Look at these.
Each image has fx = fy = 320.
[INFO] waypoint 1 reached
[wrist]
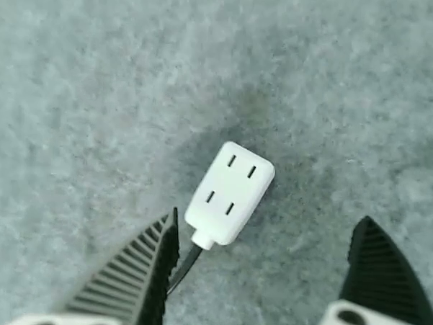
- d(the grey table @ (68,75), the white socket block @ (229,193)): 15.1 centimetres.
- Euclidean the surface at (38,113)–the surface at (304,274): 20.5 centimetres.
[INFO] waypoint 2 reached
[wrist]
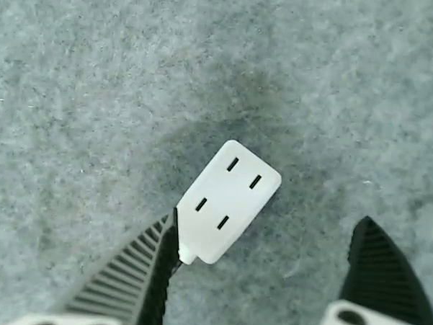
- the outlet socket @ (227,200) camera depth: 13.9 centimetres.
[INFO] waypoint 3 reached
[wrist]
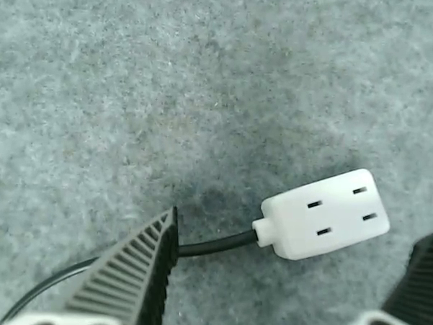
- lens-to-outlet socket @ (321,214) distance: 14.0 centimetres.
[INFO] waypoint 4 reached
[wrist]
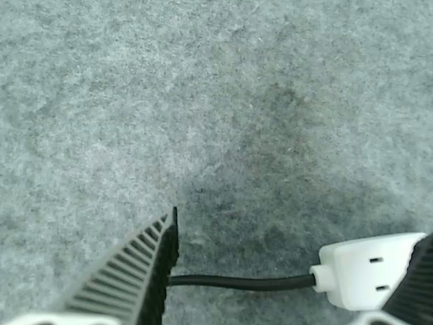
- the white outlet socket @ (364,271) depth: 14.6 centimetres.
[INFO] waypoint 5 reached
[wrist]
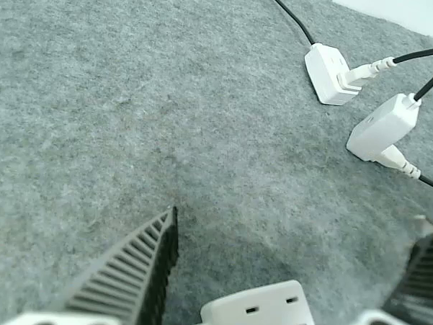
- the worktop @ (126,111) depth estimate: 20.3 centimetres.
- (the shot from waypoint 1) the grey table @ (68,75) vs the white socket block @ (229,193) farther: The grey table.
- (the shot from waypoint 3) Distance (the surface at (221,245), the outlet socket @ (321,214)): 4.5 centimetres.
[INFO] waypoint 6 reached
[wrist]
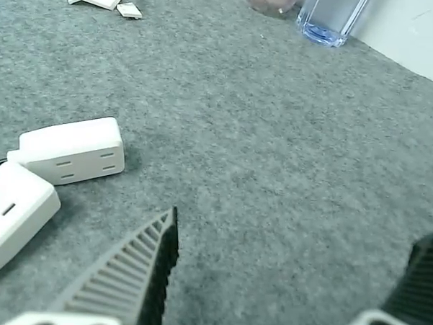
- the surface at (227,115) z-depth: 24.8 centimetres.
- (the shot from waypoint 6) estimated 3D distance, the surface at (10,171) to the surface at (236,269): 12.0 centimetres.
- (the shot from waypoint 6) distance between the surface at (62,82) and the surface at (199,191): 12.7 centimetres.
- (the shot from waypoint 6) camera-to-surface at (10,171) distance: 15.1 centimetres.
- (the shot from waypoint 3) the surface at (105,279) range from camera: 8.5 centimetres.
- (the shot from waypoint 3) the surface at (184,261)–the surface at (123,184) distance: 4.5 centimetres.
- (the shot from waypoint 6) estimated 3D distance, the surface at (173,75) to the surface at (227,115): 5.7 centimetres.
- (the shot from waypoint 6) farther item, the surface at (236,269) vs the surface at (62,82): The surface at (62,82).
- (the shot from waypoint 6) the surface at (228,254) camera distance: 17.6 centimetres.
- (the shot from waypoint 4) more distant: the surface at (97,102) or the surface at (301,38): The surface at (301,38).
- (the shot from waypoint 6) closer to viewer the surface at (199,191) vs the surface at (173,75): The surface at (199,191).
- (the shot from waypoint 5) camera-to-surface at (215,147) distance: 21.4 centimetres.
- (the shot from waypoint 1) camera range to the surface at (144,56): 21.9 centimetres.
